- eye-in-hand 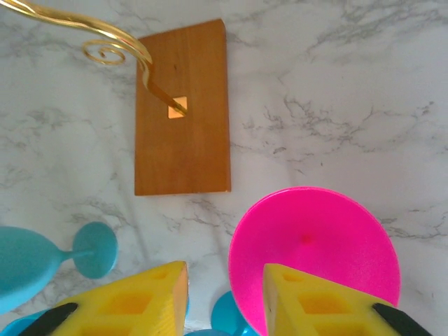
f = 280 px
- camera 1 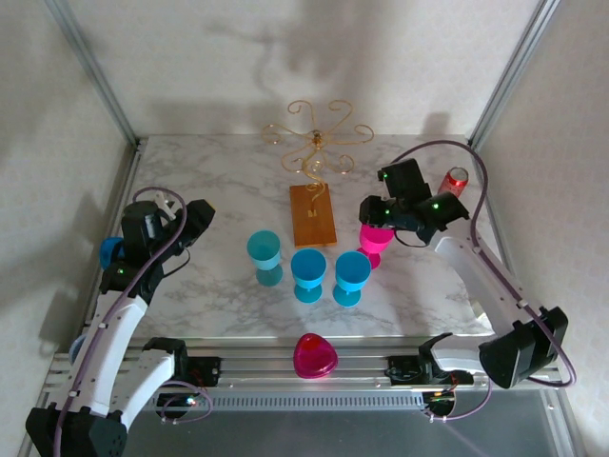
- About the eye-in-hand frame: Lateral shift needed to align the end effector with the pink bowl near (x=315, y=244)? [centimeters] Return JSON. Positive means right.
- {"right_cm": 4.7}
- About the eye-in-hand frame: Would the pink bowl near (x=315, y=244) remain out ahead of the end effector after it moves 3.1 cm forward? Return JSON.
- {"estimate": true}
